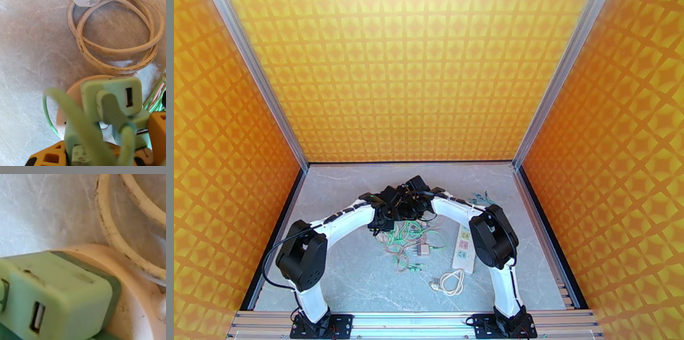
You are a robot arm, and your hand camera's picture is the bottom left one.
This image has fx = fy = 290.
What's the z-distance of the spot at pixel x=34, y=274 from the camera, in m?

Approx. 0.108 metres.

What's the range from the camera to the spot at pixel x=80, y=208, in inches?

Approx. 7.0 inches.

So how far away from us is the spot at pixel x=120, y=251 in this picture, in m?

Approx. 0.138 metres.

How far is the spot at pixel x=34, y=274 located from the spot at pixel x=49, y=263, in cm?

Approx. 1.5 centimetres.

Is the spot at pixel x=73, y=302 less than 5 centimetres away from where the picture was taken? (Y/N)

N.

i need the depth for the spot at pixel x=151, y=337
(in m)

Approx. 0.122 metres.

